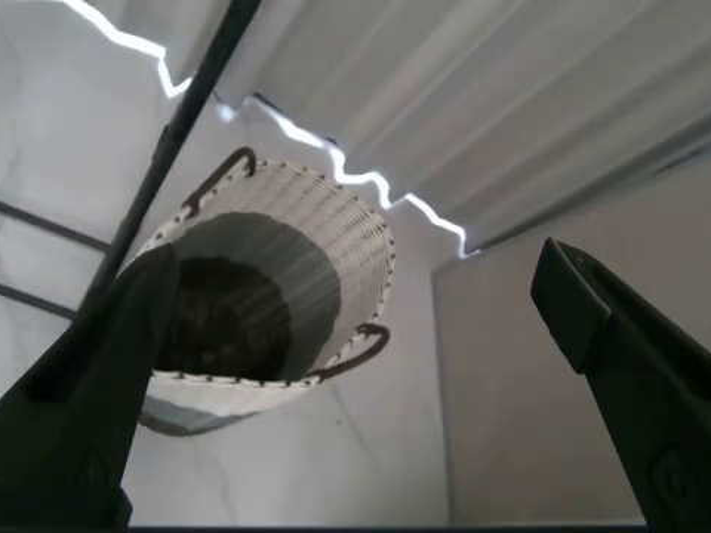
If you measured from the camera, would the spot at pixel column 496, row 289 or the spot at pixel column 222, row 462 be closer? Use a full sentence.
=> Measured from the camera, the closer of the spot at pixel column 496, row 289 and the spot at pixel column 222, row 462 is the spot at pixel column 222, row 462.
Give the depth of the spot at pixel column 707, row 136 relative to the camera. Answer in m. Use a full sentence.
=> The estimated depth of the spot at pixel column 707, row 136 from the camera is 1.30 metres.
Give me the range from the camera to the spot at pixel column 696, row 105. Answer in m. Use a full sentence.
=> Measured from the camera, the spot at pixel column 696, row 105 is 1.29 metres away.
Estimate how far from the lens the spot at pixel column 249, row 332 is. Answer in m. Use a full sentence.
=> Relative to the camera, the spot at pixel column 249, row 332 sits at a depth of 1.07 metres.
